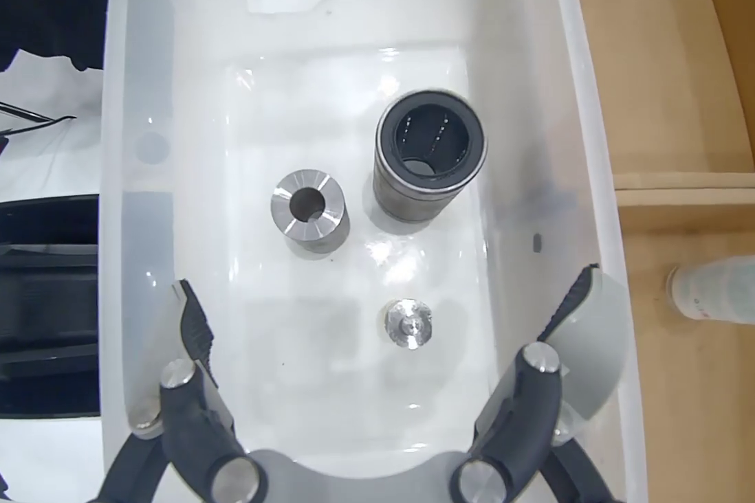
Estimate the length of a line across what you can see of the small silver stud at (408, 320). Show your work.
Real size ≈ 2.6 cm
Endpoints: (408, 298), (408, 348)
Size in the image = 348 - 298 = 50 px
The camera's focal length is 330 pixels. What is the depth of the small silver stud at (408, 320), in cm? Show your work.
Depth = focal length · real size / size in the image = 330 · 2.6 / 50 = 17.2 cm
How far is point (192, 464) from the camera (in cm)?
6.5
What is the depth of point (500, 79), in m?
0.191
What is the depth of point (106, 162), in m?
0.120
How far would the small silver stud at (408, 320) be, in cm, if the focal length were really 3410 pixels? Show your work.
Depth = focal length · real size / size in the image = 3410 · 2.6 / 50 = 177.3 cm
